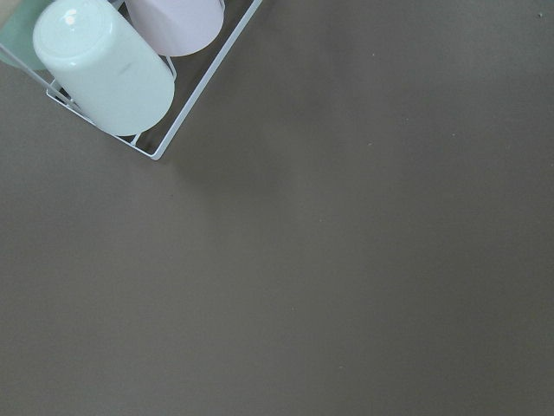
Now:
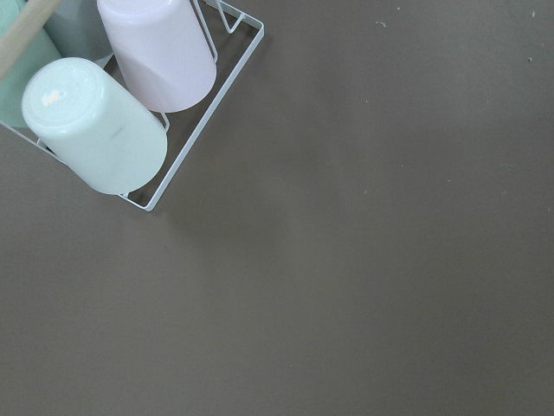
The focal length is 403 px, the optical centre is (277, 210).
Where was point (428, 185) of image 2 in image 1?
[432, 139]
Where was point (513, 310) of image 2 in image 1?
[511, 262]
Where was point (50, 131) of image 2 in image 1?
[60, 62]
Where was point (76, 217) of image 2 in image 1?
[85, 165]
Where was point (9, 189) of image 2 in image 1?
[20, 136]
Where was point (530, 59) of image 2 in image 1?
[540, 14]
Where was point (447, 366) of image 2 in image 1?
[444, 314]
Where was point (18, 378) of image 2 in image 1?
[31, 316]
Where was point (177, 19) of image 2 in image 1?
out of view
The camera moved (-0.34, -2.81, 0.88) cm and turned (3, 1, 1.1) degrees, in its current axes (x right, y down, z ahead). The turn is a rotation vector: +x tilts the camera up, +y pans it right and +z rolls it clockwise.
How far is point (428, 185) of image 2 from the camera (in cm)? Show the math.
Match in image 1: (432, 139)
Lens distortion: small
Without the rotation = (432, 139) rotated by (-3, -1, -1.1) degrees = (422, 158)
Parallax in y = 158 - 185 = -27 px
Pixels from centre = 158 - 210 = -52 px
Depth = (focal length · move down - pixels from centre · move ahead) / parallax = (403 · (-2.81) - (-52) · 0.88) / (-27) = (-1132.43 - (-45.76)) / (-27) = -1086.67 / (-27) = 40.2 cm
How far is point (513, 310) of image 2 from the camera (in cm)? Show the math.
Match in image 1: (511, 262)
Lens distortion: small
Without the rotation = (511, 262) rotated by (-3, -1, -1.1) degrees = (505, 279)
Parallax in y = 279 - 310 = -31 px
Pixels from centre = 279 - 210 = 69 px
Depth = (focal length · move down - pixels from centre · move ahead) / parallax = (403 · (-2.81) - 69 · 0.88) / (-31) = (-1132.43 - 60.72) / (-31) = -1193.15 / (-31) = 38.5 cm
